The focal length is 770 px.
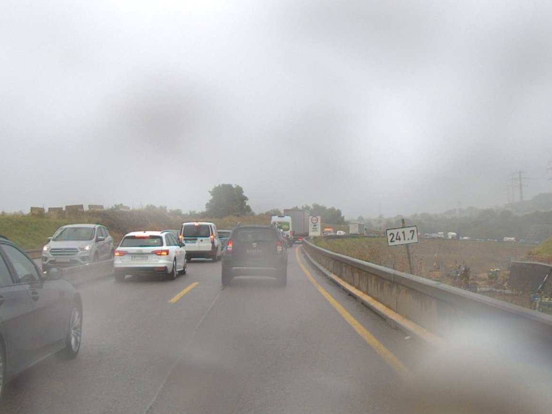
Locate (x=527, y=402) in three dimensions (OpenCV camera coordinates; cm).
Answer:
(214, 159, 655)

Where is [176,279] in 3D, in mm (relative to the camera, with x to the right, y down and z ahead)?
(-2855, 1984, 21994)

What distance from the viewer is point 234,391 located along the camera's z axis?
7205mm

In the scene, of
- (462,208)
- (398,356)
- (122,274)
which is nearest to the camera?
(398,356)

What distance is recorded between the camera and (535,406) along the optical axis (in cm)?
645

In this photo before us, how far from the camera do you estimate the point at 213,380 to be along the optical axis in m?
7.81

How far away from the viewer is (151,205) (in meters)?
22.0

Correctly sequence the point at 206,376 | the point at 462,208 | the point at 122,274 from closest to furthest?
the point at 206,376 → the point at 462,208 → the point at 122,274

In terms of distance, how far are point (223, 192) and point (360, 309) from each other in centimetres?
716

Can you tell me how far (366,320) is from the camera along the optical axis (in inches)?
557

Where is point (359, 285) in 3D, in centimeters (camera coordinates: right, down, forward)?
(184, 166, 1698)

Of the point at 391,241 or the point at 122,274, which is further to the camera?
the point at 122,274

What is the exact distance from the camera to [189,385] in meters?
7.55

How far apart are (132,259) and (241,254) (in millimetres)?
3512

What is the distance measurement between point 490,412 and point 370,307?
25.3 ft

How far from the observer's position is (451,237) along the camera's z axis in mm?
14157

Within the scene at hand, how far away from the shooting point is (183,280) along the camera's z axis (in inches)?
894

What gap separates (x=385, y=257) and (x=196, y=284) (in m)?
7.94

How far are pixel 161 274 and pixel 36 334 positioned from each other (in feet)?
48.2

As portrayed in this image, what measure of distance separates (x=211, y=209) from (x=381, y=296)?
7.39m

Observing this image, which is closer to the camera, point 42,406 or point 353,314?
point 42,406

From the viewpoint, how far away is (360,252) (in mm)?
14317
